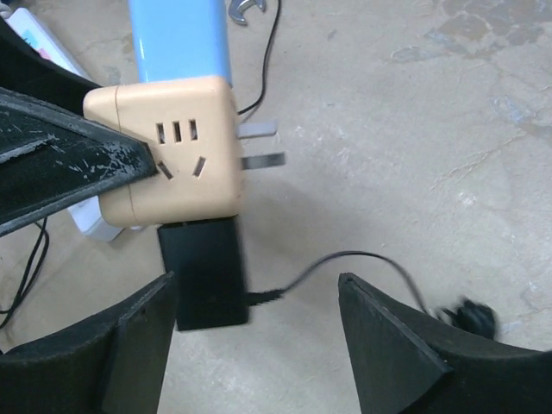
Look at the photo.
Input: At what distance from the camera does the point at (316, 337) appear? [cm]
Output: 23.1 cm
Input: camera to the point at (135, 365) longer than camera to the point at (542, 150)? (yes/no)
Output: no
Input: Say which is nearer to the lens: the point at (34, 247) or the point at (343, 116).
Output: the point at (343, 116)
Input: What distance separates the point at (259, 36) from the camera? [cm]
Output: 32.1 cm
